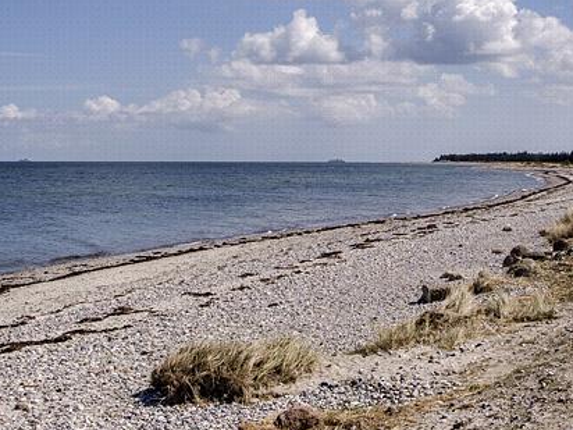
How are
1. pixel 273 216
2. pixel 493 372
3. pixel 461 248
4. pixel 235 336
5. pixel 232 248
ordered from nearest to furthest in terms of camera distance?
pixel 493 372 < pixel 235 336 < pixel 461 248 < pixel 232 248 < pixel 273 216

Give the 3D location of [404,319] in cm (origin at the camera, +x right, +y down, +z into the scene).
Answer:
(301, 266, 1917)

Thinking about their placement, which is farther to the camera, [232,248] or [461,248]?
[232,248]

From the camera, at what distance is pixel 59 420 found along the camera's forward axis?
487 inches

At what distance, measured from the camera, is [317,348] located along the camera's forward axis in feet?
55.2

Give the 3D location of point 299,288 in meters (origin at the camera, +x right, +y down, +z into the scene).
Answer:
(0.49, 2.51, 25.84)

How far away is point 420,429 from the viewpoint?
408 inches

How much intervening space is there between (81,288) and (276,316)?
416 inches

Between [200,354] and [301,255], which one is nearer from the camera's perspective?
[200,354]

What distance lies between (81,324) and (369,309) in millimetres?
7974

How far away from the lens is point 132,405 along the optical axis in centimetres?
1321

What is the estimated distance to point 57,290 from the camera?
28.8 metres

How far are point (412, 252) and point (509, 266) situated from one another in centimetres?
841

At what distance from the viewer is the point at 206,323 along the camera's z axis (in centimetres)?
2043

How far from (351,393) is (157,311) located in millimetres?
11719

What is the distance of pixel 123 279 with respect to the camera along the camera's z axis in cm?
3079

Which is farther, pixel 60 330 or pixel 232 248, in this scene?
pixel 232 248

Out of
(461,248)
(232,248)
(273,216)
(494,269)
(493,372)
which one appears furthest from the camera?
(273,216)

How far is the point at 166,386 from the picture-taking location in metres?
13.4

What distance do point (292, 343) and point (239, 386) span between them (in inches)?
65.2

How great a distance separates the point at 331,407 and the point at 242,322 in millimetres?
8599

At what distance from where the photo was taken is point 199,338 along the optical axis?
1822 cm

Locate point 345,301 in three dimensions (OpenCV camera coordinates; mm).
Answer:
(1807, 2603, 22813)
